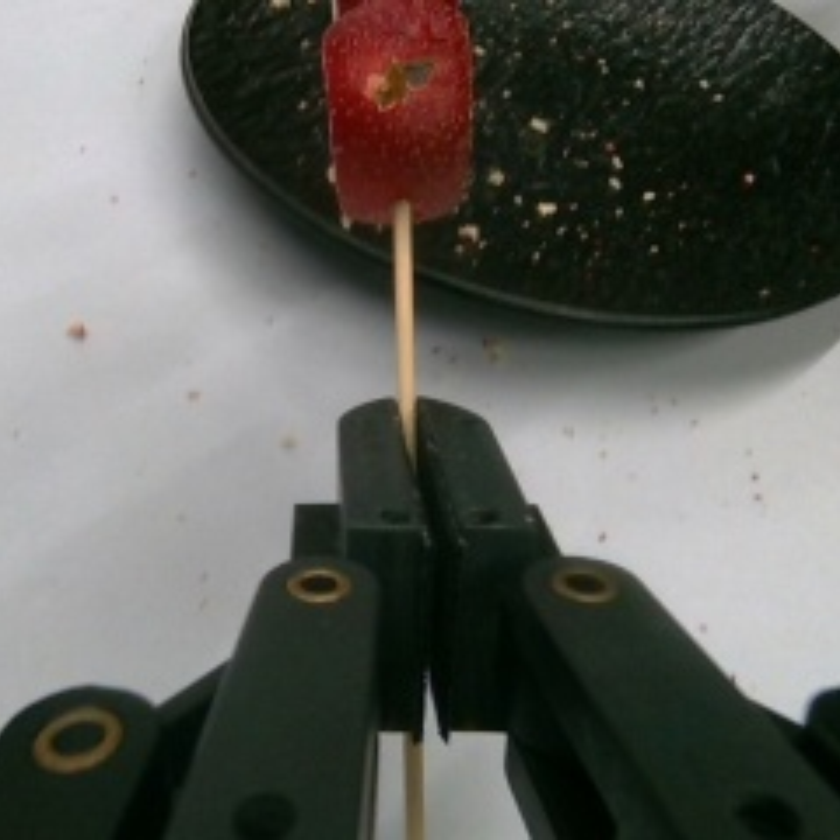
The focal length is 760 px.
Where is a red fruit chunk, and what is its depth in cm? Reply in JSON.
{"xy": [397, 47], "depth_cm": 8.3}
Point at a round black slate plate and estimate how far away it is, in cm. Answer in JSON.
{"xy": [691, 190], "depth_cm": 21.1}
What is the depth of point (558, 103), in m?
0.23
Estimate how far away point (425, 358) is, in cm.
18.0
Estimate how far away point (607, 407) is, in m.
0.18
